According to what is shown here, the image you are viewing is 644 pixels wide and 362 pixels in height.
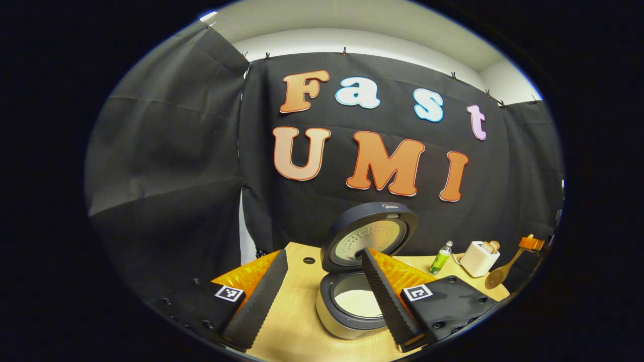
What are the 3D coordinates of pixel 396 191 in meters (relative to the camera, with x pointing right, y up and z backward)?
(0.371, -0.044, -0.741)

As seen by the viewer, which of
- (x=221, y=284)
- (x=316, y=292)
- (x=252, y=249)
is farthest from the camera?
(x=252, y=249)

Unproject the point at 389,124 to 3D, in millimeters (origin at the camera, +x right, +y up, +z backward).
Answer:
(337, 340, -705)

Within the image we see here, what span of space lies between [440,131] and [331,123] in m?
0.60

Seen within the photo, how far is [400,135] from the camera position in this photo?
0.70 meters

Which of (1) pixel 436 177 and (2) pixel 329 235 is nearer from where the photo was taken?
(2) pixel 329 235

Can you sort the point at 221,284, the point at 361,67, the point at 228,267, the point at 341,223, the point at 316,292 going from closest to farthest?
the point at 221,284
the point at 341,223
the point at 316,292
the point at 361,67
the point at 228,267

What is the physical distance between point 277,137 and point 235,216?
2.004 feet

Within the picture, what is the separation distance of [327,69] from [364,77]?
0.749ft

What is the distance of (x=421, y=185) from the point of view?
28.03 inches

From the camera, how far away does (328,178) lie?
813 mm

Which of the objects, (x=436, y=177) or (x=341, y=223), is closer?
(x=341, y=223)

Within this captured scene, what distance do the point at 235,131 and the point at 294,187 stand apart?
0.54 m

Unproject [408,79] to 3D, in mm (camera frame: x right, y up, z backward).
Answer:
(496, 682, -633)

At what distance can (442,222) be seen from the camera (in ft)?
2.32

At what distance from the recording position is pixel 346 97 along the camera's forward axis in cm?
73.0

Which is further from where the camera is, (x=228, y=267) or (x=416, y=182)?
(x=228, y=267)

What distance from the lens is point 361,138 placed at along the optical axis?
73.5 centimetres

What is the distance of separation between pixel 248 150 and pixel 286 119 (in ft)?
1.04

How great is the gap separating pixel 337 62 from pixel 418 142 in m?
0.71

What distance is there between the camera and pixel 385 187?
752 millimetres

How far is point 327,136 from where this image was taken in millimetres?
775

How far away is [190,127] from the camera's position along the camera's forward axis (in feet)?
1.63
